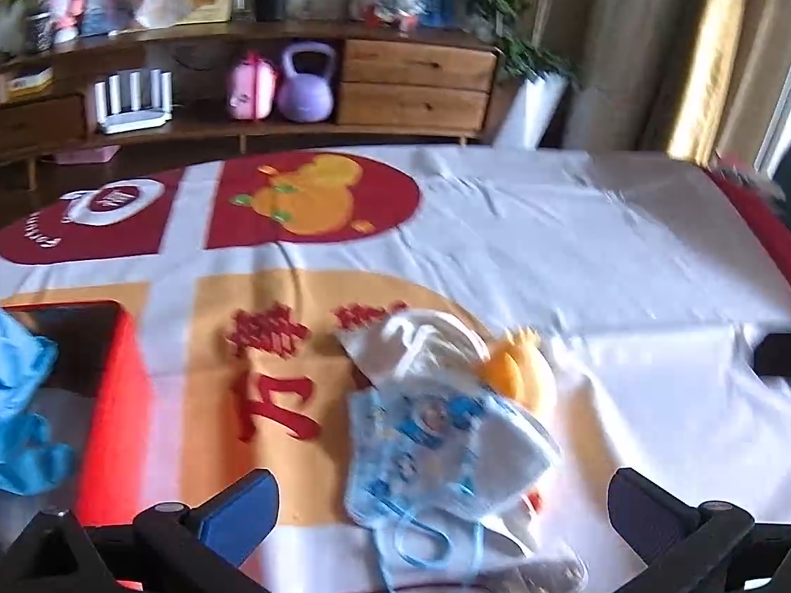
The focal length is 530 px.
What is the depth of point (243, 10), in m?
1.46
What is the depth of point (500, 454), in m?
0.27
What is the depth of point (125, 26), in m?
1.29
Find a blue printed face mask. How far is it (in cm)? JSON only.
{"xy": [443, 452], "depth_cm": 27.1}
